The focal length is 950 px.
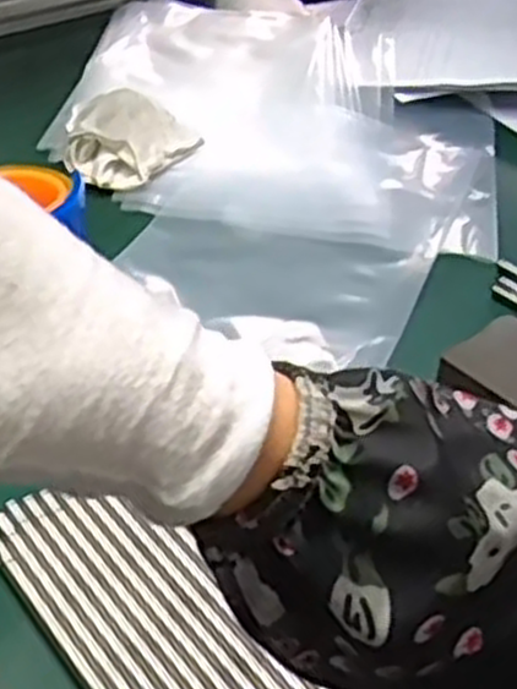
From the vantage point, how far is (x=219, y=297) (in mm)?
608

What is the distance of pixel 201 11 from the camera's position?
0.920 m

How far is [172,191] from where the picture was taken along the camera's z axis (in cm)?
69.8

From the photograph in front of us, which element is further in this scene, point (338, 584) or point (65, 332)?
point (338, 584)

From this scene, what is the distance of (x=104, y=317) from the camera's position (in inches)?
8.04

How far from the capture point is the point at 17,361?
0.193 metres

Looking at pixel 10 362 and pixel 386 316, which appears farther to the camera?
pixel 386 316

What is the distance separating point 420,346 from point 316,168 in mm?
205

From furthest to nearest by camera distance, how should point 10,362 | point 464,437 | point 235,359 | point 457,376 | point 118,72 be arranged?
point 118,72
point 457,376
point 464,437
point 235,359
point 10,362

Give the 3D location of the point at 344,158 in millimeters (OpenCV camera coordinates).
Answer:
(69, -148, 743)

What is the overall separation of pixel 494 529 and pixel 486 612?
0.074ft

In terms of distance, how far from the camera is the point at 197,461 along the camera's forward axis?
0.213 metres

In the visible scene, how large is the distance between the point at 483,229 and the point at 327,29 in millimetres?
346

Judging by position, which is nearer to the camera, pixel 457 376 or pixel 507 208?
pixel 457 376

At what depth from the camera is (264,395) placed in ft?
0.720

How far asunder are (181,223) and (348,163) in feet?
0.497

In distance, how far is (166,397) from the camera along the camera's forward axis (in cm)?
20.8

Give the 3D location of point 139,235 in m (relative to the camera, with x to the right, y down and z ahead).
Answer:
(-0.084, -0.077, 0.660)

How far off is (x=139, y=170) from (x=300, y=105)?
0.180 m

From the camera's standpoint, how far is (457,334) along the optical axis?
1.960 ft

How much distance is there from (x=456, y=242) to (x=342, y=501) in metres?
0.465

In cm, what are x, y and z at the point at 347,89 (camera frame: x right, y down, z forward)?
(7.9, -22.4, 81.6)

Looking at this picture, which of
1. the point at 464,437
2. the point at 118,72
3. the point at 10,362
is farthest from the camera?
the point at 118,72
